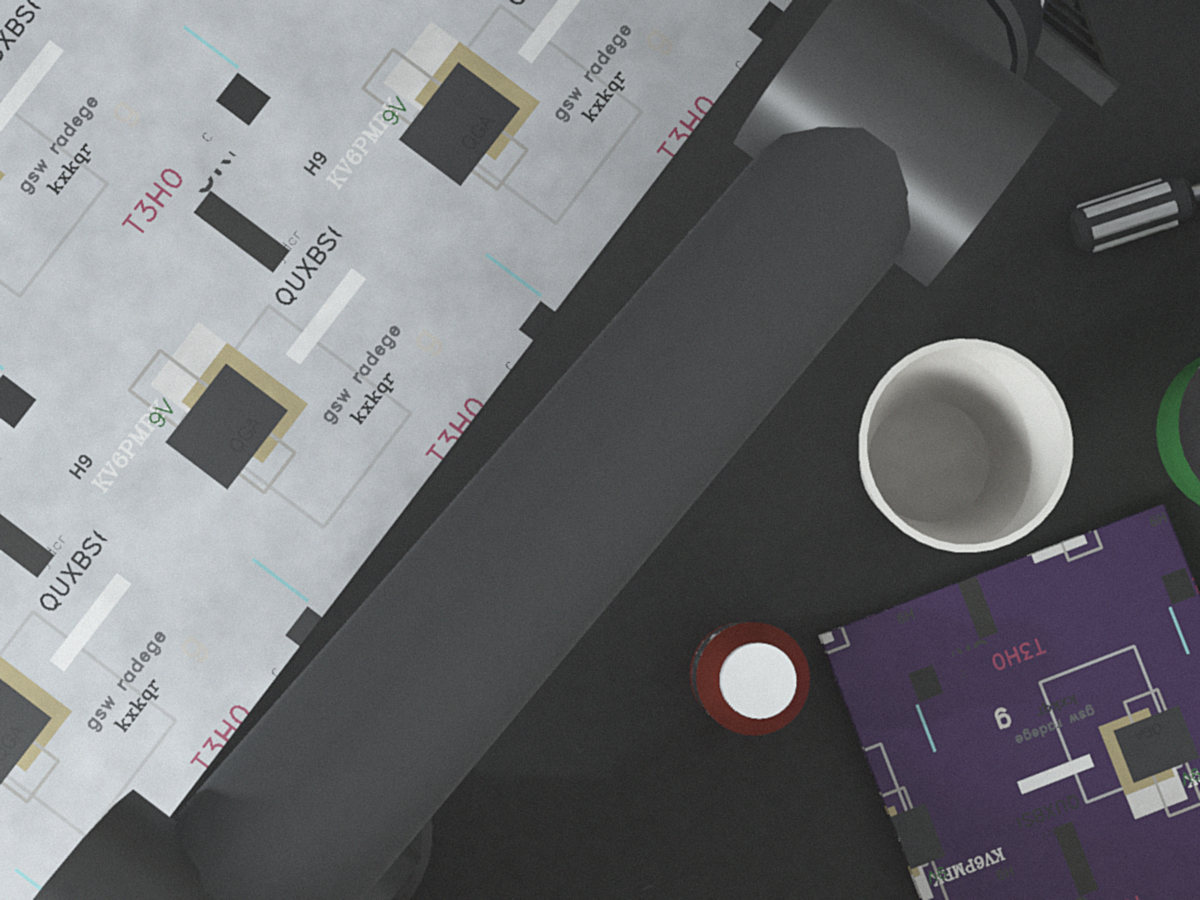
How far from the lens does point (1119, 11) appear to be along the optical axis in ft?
3.600

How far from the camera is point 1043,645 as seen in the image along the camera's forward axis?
41.99 inches

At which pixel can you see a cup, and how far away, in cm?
[965,445], 108.0 cm

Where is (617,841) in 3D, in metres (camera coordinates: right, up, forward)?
(0.008, -0.172, 1.071)

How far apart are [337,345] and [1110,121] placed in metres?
0.767

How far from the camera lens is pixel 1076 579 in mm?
1069

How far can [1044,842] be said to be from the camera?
3.481 feet

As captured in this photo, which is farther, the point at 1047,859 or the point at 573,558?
the point at 1047,859

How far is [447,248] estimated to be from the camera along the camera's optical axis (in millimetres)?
1739

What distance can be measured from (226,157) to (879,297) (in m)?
0.775

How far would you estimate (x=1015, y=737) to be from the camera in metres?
1.064

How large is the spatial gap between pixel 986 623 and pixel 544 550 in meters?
0.422

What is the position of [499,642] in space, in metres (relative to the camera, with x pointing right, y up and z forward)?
(-0.028, -0.054, 0.683)

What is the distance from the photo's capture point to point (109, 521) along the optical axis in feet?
5.657

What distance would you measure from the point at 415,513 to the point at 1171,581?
0.334m

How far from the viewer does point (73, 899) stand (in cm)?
63.3

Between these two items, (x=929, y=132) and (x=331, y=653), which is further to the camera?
(x=929, y=132)

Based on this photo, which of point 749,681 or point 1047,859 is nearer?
point 749,681
